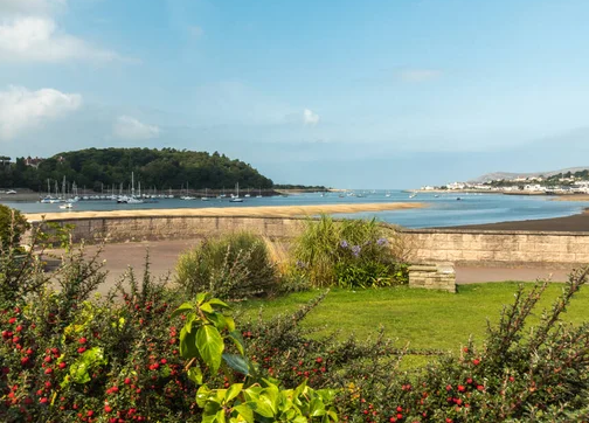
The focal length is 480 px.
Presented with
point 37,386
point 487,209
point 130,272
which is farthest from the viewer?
point 487,209

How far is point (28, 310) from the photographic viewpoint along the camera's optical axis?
8.02ft

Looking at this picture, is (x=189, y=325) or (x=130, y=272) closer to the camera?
(x=189, y=325)

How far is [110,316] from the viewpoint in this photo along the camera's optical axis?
2.36 metres

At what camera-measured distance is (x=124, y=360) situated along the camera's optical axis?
2144 mm

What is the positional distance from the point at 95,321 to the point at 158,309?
0.62 metres

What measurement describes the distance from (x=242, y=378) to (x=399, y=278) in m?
9.07

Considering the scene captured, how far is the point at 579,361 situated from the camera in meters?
1.89

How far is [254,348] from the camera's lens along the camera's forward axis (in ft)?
9.30

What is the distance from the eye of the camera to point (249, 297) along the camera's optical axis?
9.65 m

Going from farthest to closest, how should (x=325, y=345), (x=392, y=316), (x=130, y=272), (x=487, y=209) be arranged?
(x=487, y=209) > (x=392, y=316) > (x=325, y=345) > (x=130, y=272)

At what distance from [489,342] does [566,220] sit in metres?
46.0

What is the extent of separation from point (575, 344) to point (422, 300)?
24.8 ft

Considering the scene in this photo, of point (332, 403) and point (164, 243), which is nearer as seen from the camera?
point (332, 403)

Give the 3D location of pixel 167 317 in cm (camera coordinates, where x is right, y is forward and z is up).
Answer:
(-73, 274, -61)

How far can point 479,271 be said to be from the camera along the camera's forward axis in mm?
13291

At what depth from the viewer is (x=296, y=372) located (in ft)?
9.00

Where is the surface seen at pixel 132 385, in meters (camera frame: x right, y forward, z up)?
(-0.62, 1.82, -0.66)

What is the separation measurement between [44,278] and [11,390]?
120 cm

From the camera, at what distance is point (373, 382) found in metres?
2.48

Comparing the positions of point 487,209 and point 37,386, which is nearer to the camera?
point 37,386

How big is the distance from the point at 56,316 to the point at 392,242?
1080 cm

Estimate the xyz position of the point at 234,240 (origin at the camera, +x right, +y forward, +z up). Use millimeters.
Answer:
(-1312, 10517, -629)
